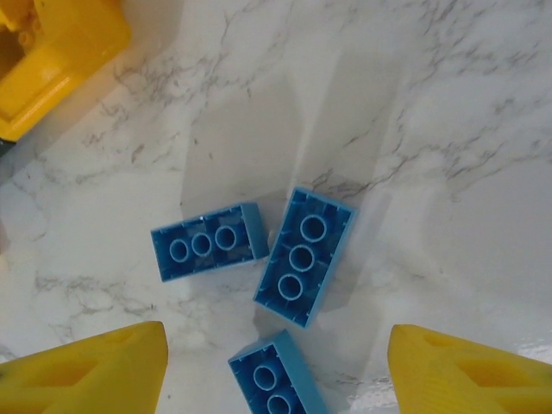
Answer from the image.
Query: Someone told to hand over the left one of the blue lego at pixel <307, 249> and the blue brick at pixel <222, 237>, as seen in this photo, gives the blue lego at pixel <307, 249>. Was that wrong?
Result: yes
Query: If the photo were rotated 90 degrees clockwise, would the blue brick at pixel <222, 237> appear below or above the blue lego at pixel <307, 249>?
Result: above
